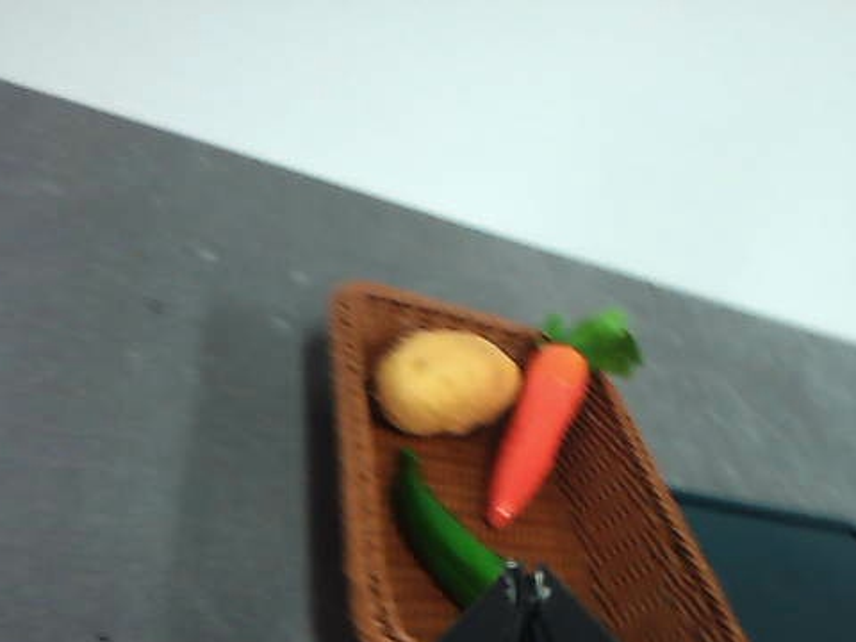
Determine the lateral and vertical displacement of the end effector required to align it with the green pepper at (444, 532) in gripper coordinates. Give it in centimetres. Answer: It's 4.1 cm to the left and 11.8 cm down.
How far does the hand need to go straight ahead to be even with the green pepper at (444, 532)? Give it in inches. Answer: Roughly 9.6 in.
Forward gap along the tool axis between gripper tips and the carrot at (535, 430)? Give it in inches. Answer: About 13.2 in along the axis.
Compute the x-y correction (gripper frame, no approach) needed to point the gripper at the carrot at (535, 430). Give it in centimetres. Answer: To center the carrot at (535, 430) on the tool axis, the gripper moves 0.5 cm to the right and 9.7 cm down.
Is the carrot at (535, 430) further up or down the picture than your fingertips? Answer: The carrot at (535, 430) is further up in the picture.
